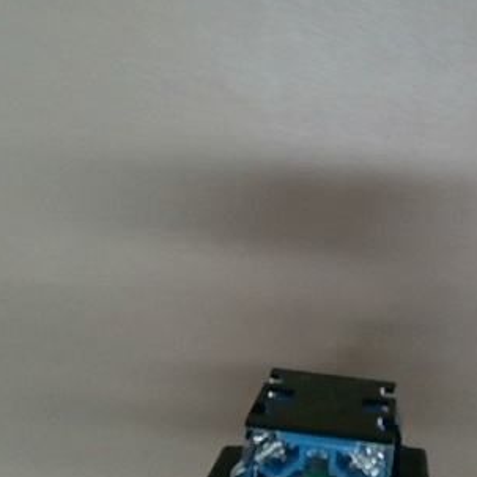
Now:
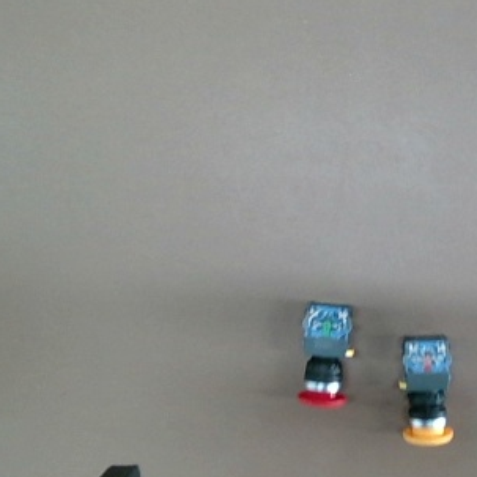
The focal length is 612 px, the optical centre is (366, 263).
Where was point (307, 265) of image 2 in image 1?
[404, 273]
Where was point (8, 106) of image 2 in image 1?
out of view
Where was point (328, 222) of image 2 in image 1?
[449, 193]
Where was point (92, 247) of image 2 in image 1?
out of view
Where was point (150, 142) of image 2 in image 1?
[87, 11]
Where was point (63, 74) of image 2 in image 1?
out of view
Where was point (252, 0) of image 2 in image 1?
out of view
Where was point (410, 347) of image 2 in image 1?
out of view
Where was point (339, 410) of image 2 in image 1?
out of view
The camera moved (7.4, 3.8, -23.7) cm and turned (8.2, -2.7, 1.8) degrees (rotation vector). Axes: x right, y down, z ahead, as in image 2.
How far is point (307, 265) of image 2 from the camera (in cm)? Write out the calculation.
Match in image 1: (404, 273)
Lens distortion: small
Corrected for the turn = (404, 273) rotated by (-8.2, 2.7, -1.8) degrees = (435, 360)
Parallax in x = 435 - 307 = 128 px
Pixels from centre = 435 - 366 = 69 px
Depth = (focal length * move right - pixels from centre * move ahead) / parallax = (612 * 7.4 - 69 * (-23.7)) / 128 = (4528.8 - (-1635.3)) / 128 = 6164.1 / 128 = 48.2 cm
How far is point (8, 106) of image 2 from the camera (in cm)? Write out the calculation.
Match in image 1: out of view, so can't triangulate
Estimated depth: about 47.8 cm
